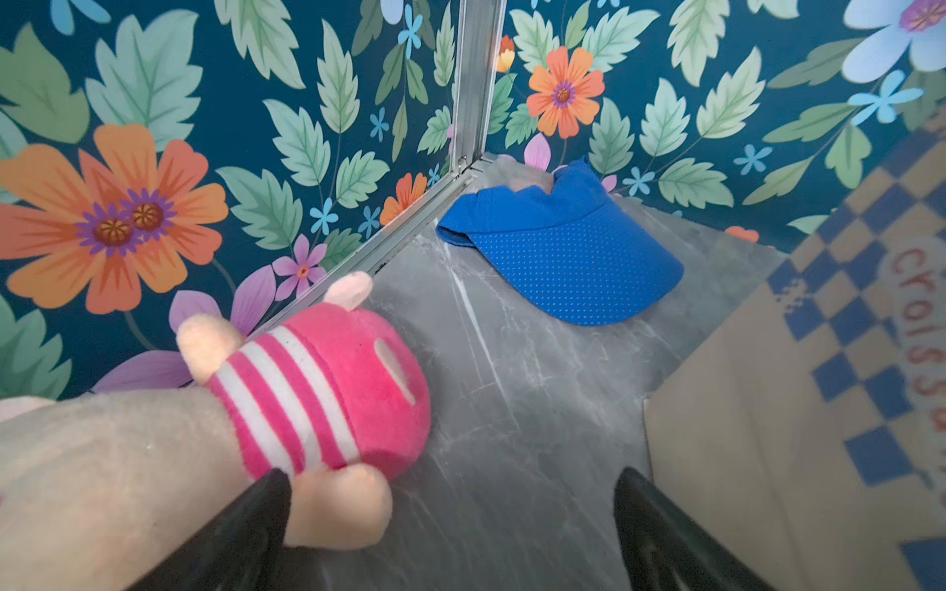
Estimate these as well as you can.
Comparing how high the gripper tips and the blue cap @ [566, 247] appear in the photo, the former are lower.
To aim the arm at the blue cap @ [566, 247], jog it 9 centimetres to the right and 0 centimetres up.
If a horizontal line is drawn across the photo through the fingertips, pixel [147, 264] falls above it.
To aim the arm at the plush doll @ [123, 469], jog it 9 centimetres to the left and 1 centimetre up.
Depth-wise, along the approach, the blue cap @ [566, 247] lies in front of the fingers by 19 centimetres.
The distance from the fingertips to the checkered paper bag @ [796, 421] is 13 centimetres.
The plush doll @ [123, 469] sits 9 centimetres from the camera.
